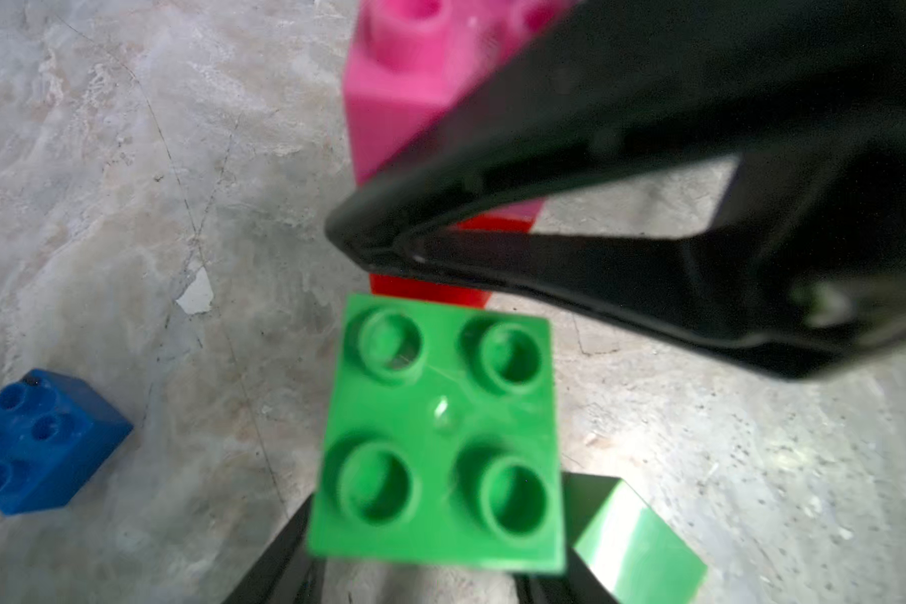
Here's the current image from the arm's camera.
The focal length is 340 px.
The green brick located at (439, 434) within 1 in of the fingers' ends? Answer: no
